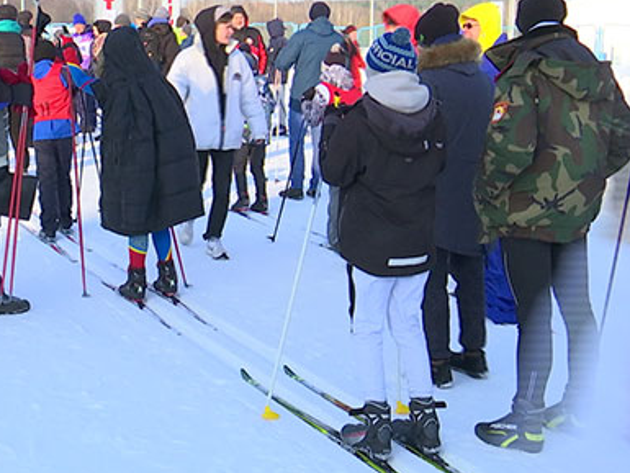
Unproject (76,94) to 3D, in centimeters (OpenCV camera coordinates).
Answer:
(-203, -121, 746)

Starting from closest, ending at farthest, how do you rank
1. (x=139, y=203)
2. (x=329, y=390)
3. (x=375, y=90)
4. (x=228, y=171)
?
(x=375, y=90) < (x=329, y=390) < (x=139, y=203) < (x=228, y=171)

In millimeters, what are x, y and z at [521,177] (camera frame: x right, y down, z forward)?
(804, -234, 3686)

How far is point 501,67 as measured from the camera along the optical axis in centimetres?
386

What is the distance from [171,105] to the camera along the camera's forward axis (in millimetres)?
5368

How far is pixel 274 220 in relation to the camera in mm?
8440

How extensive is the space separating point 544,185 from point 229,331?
7.18 feet

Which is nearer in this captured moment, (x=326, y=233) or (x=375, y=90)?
(x=375, y=90)

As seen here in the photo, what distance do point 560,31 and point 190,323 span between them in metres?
2.69

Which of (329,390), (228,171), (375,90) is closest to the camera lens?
(375,90)

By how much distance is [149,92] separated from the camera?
17.3 feet

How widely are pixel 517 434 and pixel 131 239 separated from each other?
2.75m

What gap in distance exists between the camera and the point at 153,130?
17.4 ft

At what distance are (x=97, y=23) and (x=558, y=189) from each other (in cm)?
1030

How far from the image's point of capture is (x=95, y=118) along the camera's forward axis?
532 inches

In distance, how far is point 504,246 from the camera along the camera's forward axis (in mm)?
3829

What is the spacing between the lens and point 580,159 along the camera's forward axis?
3.65 metres

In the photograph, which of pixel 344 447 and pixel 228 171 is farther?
pixel 228 171

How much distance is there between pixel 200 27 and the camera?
675 centimetres

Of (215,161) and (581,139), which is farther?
(215,161)

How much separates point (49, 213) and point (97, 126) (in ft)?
25.8

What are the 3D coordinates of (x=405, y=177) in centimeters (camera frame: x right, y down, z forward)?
(34, -23, 352)

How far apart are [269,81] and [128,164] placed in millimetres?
7712
